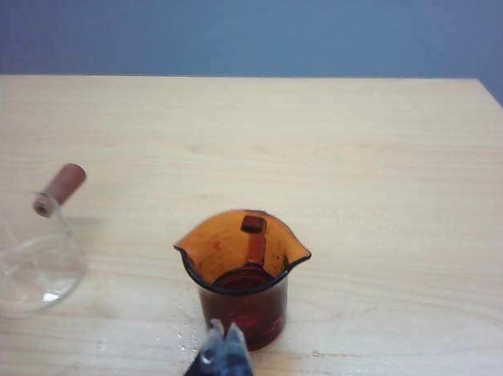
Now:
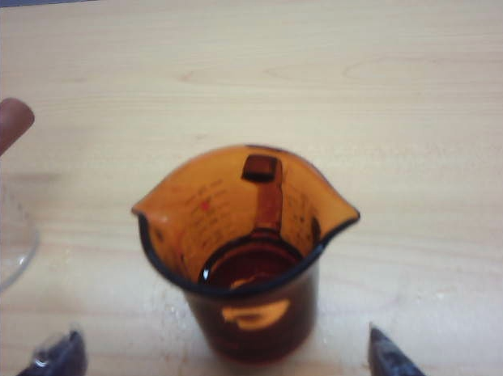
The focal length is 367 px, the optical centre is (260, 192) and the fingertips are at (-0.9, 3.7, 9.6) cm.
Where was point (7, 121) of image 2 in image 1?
[69, 180]
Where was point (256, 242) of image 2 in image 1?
[246, 271]
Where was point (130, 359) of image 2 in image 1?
[156, 347]
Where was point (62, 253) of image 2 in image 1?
[104, 277]
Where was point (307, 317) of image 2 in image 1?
[278, 320]
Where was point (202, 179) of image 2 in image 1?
[216, 229]
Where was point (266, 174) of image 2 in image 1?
[256, 228]
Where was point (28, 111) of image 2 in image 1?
[83, 173]
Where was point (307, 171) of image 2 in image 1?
[281, 227]
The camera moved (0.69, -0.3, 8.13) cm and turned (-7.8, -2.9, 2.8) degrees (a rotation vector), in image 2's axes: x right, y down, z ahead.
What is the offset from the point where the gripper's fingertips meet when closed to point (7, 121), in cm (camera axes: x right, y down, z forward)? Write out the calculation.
In image 1: (69, 180)
Lens distortion: small
Corrected for the turn = (69, 180) rotated by (7.8, 2.9, -2.8) degrees = (88, 139)
Disparity in x = 88 - 7 = 81 px
Pixels from centre = 88 - 260 = -172 px
Depth = (focal length · move right - pixels from centre · move ahead) / disparity = (367 · 0.69 - (-172) · 8.13) / 81 = (253.23 - (-1398.36)) / 81 = 1651.59 / 81 = 20.4 cm
Right of the camera = (x - centre x) · depth / focal length = (7 - 260) · 20.4 / 367 = -14.1 cm
Down from the camera = (y - centre y) · depth / focal length = (121 - 192) · 20.4 / 367 = -3.9 cm
From the fingertips = (right, down, depth) - fingertips = (-14.1, -3.9, 20.4) - (-0.9, 3.7, 9.6) = (-13.2, -7.6, 10.8) cm
Is that point where the fingertips would close? no
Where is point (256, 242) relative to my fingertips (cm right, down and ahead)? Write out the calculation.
In image 1: (246, 271)
Lens distortion: small
Corrected for the turn = (246, 271) rotated by (7.8, 2.9, -2.8) degrees = (267, 220)
Disparity in y = 220 - 242 = -22 px
Pixels from centre = 220 - 192 = 28 px
Depth = (focal length · move down - pixels from centre · move ahead) / disparity = (367 · (-0.3) - 28 · 8.13) / (-22) = (-110.1 - 227.64) / (-22) = -337.74 / (-22) = 15.4 cm
Right of the camera = (x - centre x) · depth / focal length = (256 - 260) · 15.4 / 367 = -0.2 cm
Down from the camera = (y - centre y) · depth / focal length = (242 - 192) · 15.4 / 367 = 2.1 cm
From the fingertips = (right, down, depth) - fingertips = (-0.2, 2.1, 15.4) - (-0.9, 3.7, 9.6) = (0.7, -1.6, 5.8) cm
Is that point where the fingertips would close? no
